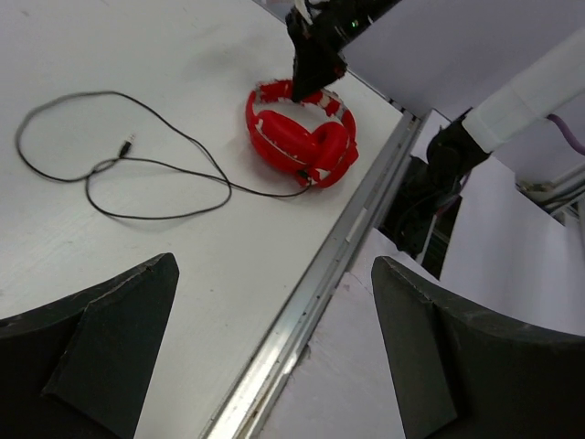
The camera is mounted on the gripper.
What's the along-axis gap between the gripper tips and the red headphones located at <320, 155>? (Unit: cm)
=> 26.1
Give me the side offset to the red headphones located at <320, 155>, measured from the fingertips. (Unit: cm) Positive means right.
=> +4.6
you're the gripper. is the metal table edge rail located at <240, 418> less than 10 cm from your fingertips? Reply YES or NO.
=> NO
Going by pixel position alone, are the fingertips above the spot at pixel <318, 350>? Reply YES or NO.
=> YES
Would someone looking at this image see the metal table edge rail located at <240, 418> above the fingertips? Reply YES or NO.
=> NO
